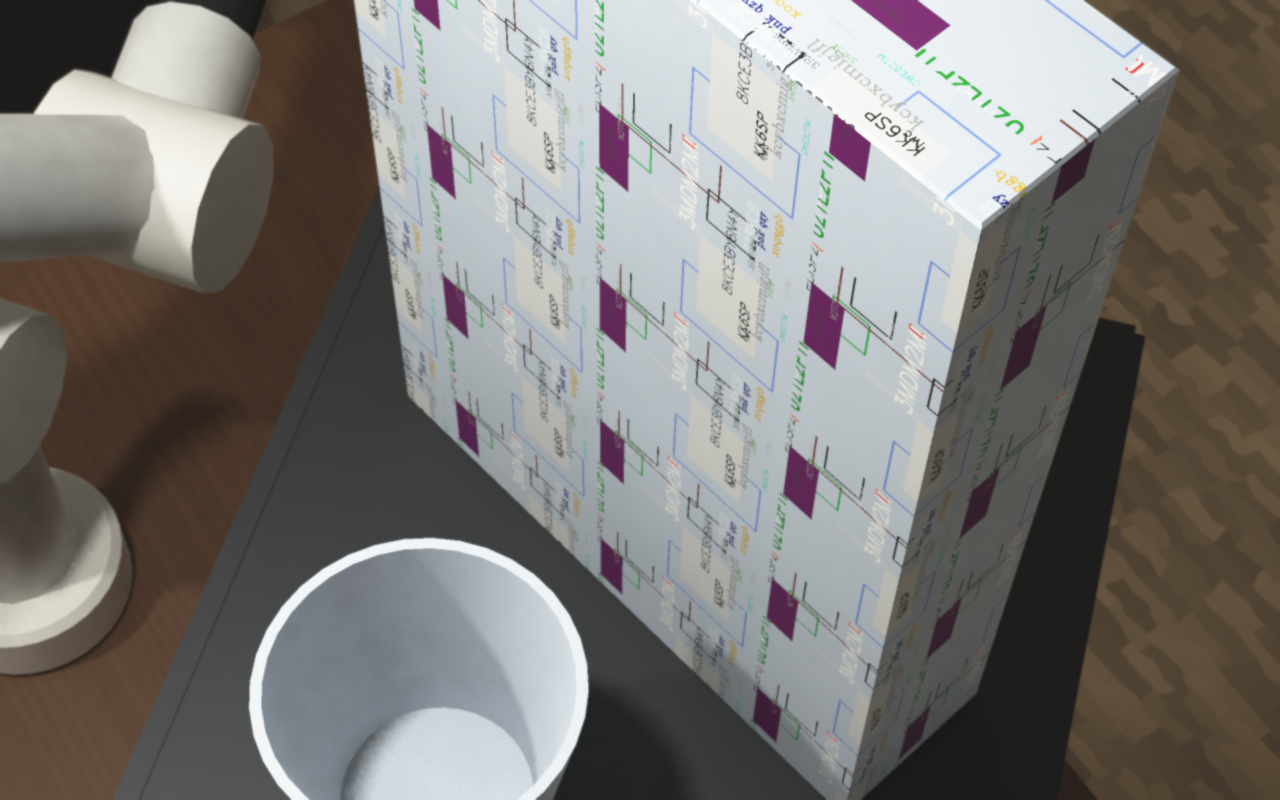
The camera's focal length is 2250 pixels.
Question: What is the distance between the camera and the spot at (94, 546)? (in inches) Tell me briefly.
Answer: About 39.6 inches.

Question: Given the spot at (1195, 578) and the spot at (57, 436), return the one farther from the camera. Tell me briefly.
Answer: The spot at (1195, 578) is the farther one.

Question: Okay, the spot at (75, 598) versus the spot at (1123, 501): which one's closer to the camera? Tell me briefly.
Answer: The spot at (75, 598), by the look of it.

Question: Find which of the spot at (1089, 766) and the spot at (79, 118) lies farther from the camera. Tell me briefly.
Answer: The spot at (1089, 766) lies farther out.

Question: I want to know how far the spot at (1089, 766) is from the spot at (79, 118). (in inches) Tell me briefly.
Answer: It comes to 48.0 inches.

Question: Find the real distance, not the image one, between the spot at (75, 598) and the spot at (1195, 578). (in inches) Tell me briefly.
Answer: About 47.0 inches apart.

